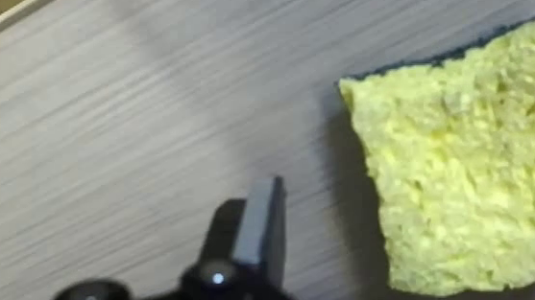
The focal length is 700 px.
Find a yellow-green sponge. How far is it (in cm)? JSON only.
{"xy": [469, 161], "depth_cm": 17.4}
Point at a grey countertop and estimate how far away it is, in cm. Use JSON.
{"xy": [138, 96], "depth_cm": 18.3}
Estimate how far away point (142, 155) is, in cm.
19.0
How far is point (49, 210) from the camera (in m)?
0.199
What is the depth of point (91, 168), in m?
0.192
